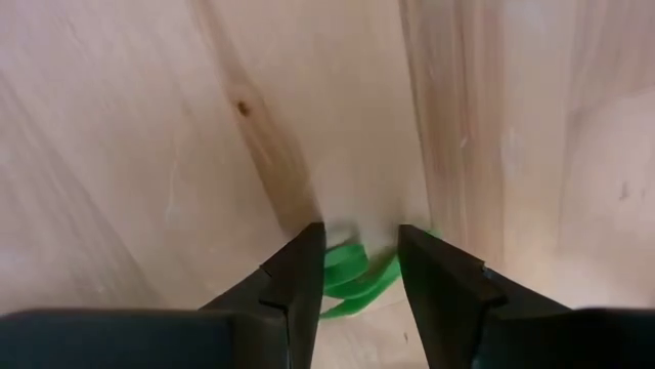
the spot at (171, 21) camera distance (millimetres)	67
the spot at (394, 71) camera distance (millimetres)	78
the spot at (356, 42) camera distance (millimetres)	74
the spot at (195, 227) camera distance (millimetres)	91
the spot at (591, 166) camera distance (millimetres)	100
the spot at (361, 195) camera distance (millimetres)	93
